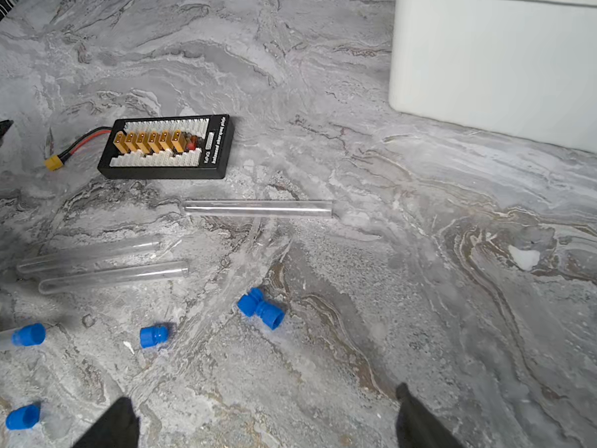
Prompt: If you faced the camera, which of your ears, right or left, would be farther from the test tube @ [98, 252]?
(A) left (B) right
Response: (A)

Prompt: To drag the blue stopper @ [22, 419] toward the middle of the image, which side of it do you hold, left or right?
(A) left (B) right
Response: (B)

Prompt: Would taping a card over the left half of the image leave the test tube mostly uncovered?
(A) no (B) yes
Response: (A)

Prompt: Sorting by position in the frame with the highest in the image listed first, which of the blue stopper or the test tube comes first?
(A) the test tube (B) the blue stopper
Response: (A)

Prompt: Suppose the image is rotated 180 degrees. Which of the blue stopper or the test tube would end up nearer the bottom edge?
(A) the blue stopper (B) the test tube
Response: (B)

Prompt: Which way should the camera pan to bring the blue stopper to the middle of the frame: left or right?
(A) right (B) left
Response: (B)

